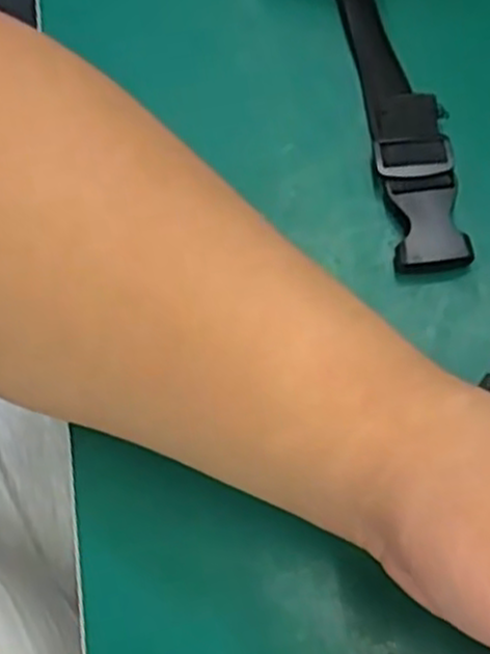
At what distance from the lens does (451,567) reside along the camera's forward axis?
180 mm

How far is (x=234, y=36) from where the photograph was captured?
1.220ft

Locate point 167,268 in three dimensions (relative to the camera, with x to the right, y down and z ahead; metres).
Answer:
(-0.021, -0.016, 0.241)

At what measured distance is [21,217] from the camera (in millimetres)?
244

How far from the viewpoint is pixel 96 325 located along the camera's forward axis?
24.4cm

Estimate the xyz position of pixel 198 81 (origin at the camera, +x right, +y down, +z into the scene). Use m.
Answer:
(-0.018, -0.103, 0.364)

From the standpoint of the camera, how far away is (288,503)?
0.25 metres

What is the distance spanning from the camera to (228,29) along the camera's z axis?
1.227ft

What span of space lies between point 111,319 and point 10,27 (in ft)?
0.36

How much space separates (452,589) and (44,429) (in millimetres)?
320

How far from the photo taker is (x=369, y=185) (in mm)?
337

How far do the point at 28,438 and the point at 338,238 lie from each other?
8.81 inches

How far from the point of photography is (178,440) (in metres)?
0.26

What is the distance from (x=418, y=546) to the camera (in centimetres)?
19.0

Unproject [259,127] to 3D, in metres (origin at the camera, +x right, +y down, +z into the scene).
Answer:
(0.008, -0.083, 0.353)

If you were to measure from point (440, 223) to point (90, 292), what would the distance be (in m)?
0.15
